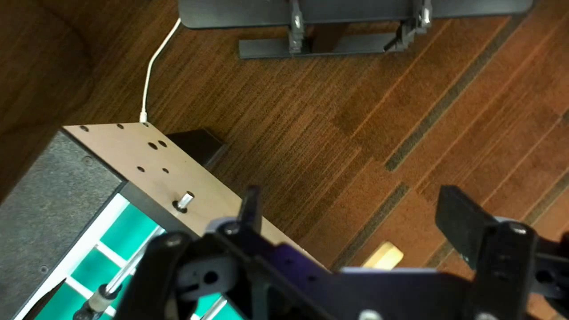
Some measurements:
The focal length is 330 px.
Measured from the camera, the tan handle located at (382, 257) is 0.501 meters away.
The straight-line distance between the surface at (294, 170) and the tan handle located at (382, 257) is 0.863 meters.
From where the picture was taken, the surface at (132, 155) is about 0.533 meters away.
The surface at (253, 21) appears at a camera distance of 0.557 meters.
